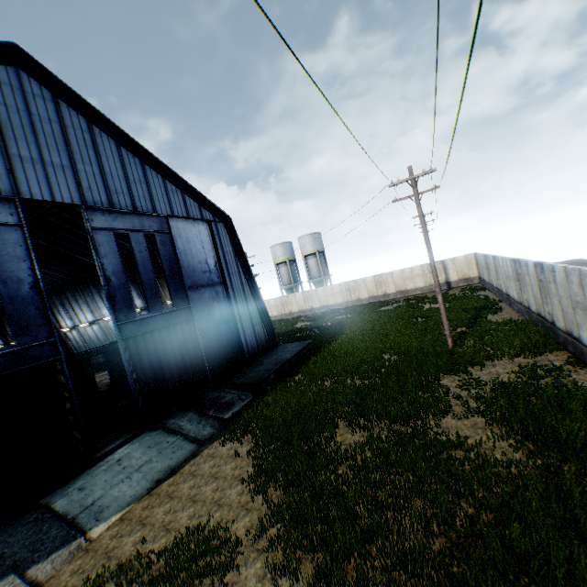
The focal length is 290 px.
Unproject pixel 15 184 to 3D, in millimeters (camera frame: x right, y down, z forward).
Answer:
(-10574, -4128, 11148)

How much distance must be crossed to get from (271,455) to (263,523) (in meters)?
2.33

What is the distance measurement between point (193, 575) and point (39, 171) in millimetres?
14850

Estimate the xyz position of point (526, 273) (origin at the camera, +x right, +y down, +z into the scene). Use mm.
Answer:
(12390, -1051, 15641)

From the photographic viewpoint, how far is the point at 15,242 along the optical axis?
1067 centimetres

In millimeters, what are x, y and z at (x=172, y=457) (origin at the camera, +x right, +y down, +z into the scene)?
(-4723, 6410, 11492)

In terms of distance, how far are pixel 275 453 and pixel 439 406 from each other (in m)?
5.97

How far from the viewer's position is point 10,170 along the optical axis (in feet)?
36.5

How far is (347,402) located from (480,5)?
479 inches

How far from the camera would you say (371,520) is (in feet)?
19.9

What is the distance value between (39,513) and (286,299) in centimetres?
3819

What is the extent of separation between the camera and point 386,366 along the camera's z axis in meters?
15.1

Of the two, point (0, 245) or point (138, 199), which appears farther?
point (138, 199)

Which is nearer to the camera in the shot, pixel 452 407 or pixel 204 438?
pixel 452 407

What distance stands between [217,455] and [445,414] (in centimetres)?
835

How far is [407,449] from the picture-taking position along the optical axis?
840 cm

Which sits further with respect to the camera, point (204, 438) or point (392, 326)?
point (392, 326)

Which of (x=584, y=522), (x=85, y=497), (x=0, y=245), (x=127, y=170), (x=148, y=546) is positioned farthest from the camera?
(x=127, y=170)

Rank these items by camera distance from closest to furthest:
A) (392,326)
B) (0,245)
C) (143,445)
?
(0,245), (143,445), (392,326)

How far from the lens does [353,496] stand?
281 inches

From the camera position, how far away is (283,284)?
53094 mm

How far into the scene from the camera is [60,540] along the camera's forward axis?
8227mm

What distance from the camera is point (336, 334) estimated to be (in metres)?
25.2
